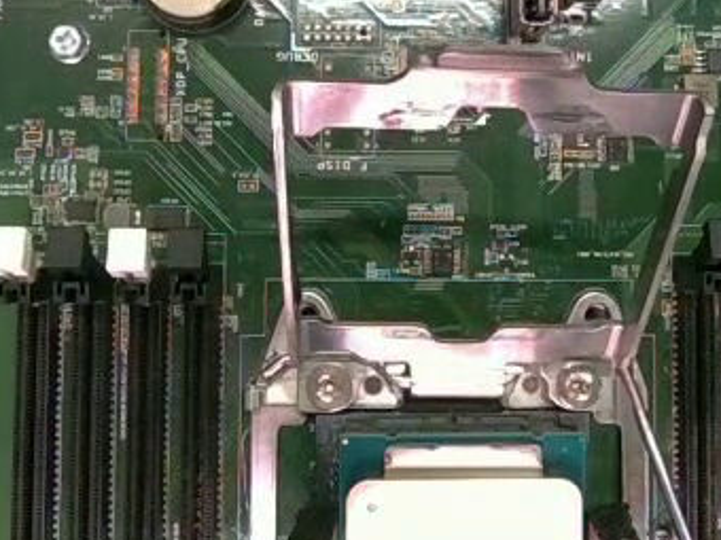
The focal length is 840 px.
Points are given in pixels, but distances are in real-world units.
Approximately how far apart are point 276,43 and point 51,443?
8.7cm

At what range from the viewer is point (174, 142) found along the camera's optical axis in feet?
0.540

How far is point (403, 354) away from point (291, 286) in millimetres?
25

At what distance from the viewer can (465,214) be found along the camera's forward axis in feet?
0.538

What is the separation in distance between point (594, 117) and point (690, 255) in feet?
0.110

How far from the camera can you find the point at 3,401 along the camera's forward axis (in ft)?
0.539

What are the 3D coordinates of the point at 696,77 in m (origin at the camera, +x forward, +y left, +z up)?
(0.160, -0.067, 0.038)

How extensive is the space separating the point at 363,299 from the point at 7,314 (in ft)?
0.220

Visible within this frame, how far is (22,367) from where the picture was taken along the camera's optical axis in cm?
16.3

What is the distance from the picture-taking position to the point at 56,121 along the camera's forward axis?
0.540ft

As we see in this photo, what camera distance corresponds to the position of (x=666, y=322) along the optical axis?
0.535ft

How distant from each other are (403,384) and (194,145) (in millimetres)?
61

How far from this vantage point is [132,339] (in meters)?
0.162

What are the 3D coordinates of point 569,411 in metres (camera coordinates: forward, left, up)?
(0.161, -0.040, -0.027)

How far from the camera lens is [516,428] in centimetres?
15.9

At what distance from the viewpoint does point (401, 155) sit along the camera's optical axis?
164 mm

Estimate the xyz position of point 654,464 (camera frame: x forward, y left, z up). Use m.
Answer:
(0.163, -0.057, -0.038)

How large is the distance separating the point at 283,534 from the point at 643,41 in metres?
0.119
